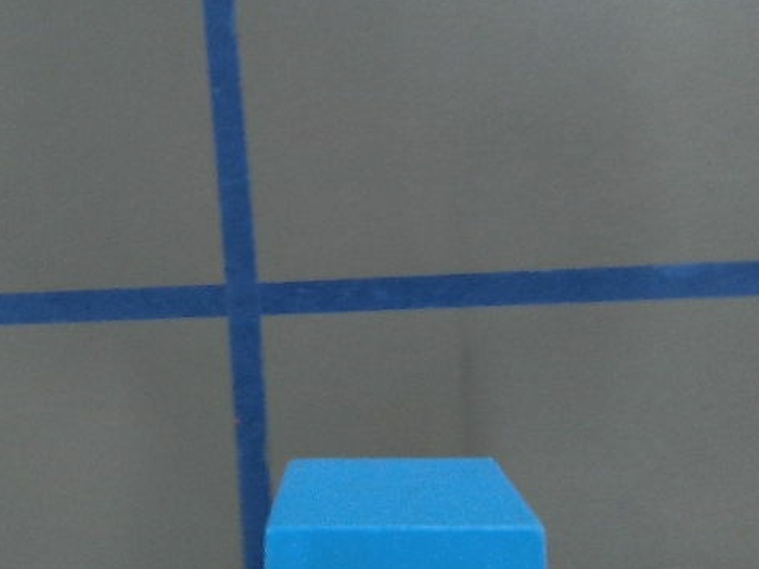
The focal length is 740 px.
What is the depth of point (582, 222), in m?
0.21
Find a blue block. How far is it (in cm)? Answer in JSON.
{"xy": [378, 541], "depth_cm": 12.4}
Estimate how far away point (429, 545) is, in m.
0.12
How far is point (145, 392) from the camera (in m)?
0.23
